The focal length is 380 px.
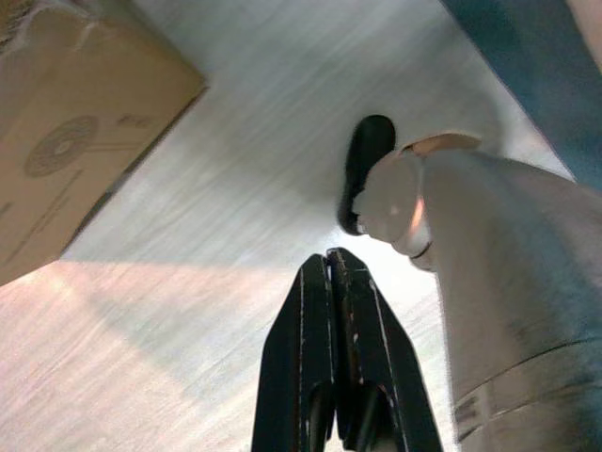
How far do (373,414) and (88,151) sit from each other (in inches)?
16.49

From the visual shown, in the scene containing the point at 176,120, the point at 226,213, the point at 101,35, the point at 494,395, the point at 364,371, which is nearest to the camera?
the point at 364,371

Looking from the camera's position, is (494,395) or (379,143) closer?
(494,395)

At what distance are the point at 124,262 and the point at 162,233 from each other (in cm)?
9.2

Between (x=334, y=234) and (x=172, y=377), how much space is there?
409 millimetres

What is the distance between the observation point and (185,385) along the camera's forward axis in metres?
0.71

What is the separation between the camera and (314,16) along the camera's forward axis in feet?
1.87

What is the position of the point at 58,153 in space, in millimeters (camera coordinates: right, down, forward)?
(-224, -65, 349)

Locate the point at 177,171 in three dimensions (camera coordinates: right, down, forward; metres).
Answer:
(-0.208, -0.089, 0.636)

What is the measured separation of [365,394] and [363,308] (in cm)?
1.7

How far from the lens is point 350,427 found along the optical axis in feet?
0.23

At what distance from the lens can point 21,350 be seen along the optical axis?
0.71 metres

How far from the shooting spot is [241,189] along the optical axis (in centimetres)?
63.4

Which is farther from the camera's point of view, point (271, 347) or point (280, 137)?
point (280, 137)

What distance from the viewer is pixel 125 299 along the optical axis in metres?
0.69

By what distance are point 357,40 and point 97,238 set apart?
545 mm

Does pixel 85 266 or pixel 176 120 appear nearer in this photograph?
pixel 176 120

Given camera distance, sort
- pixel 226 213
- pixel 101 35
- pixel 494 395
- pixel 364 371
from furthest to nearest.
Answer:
pixel 226 213
pixel 101 35
pixel 494 395
pixel 364 371

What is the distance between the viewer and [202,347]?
2.270 feet

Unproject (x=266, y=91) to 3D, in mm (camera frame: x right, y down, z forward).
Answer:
(-56, -209, 597)

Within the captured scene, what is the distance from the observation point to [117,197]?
0.65m

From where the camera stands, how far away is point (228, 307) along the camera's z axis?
2.202 feet

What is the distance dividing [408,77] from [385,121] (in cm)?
8.2
